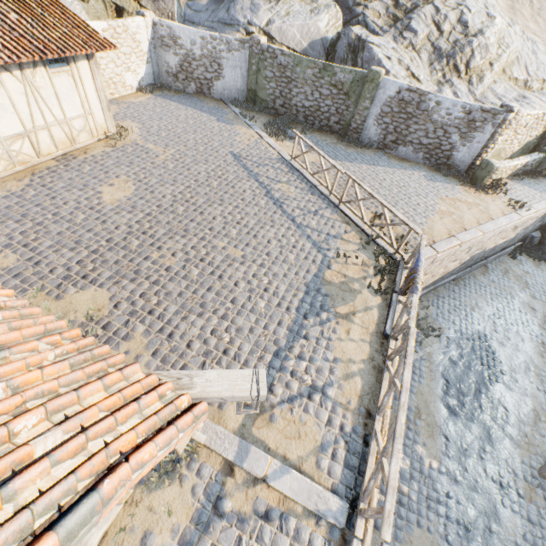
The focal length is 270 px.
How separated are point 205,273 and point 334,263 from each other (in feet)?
12.6

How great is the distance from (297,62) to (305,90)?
129 centimetres

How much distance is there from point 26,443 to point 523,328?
16.4m

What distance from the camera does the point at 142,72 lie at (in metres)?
15.1

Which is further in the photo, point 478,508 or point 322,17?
point 322,17

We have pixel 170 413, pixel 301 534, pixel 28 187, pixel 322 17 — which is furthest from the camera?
pixel 322 17

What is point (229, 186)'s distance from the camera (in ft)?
33.7

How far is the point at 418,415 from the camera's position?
8.91 m

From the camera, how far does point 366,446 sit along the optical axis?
511cm

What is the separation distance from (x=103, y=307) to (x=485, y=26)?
27.0 m

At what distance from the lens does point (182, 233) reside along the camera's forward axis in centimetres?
821

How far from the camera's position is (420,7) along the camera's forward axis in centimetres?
1784

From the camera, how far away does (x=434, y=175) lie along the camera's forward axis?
1355 cm

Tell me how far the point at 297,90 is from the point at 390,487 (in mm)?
16662

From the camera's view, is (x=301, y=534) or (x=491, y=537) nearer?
(x=301, y=534)

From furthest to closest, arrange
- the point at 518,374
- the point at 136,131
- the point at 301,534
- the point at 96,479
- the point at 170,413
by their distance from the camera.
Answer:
the point at 136,131 > the point at 518,374 > the point at 301,534 > the point at 170,413 > the point at 96,479

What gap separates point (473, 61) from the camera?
16.7 meters

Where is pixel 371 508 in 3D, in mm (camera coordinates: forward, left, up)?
(3982, -1437, -3441)

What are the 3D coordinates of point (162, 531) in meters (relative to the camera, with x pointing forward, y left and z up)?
(3.99, 1.62, -3.78)

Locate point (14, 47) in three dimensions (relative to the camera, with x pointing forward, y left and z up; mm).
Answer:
(7371, 6968, 6093)

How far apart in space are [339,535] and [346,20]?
2477cm

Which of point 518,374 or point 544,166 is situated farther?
point 544,166

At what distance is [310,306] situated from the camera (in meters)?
7.09
